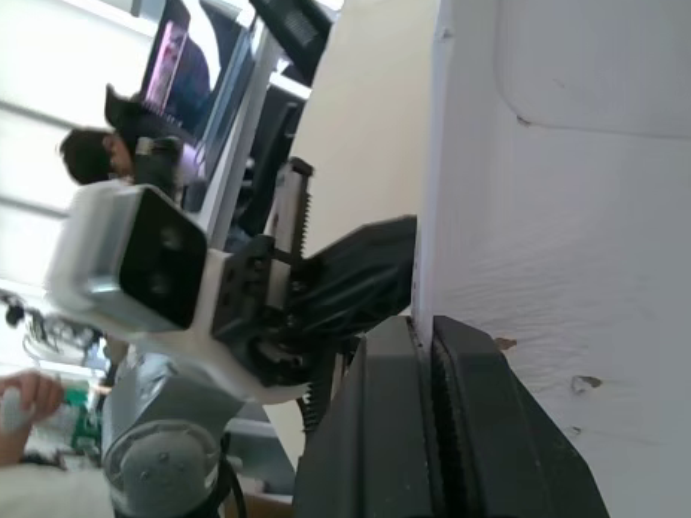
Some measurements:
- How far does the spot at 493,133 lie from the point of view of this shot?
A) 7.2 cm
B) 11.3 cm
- B
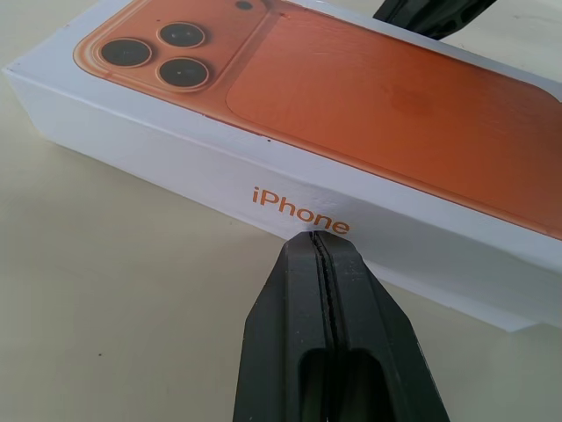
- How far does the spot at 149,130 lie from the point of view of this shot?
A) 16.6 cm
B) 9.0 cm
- B
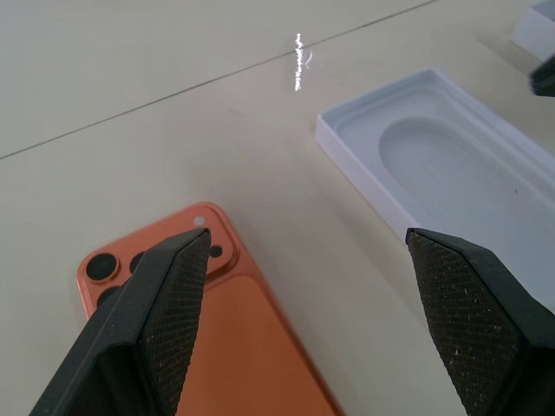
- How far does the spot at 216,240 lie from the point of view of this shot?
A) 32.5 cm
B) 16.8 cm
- B
